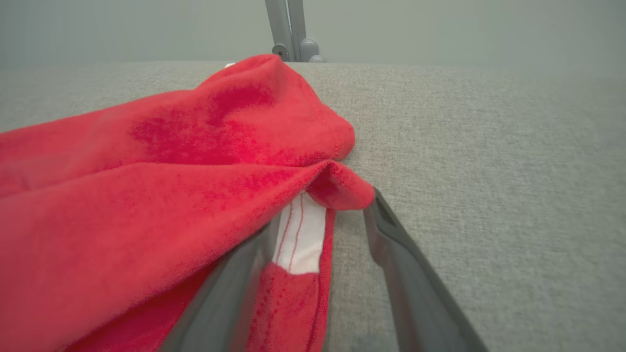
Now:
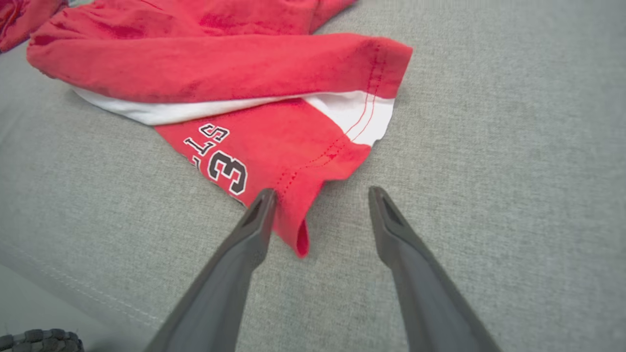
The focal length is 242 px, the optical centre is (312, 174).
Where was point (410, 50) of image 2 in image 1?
moved
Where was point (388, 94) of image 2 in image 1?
moved
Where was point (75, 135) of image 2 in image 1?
out of view
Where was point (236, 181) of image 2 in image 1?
out of view
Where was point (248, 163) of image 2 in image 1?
out of view
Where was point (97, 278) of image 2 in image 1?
out of view
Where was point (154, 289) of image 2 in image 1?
out of view
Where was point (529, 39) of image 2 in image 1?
out of view
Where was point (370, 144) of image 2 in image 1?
moved
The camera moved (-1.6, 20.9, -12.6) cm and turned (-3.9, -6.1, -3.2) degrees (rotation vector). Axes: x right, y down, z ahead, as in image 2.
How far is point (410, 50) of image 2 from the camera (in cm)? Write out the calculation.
Match in image 1: it moved, so can't triangulate
Depth by eye ≈ 12.9 cm
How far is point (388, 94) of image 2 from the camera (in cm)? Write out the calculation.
Match in image 1: it moved, so can't triangulate
Depth by eye ≈ 14.6 cm
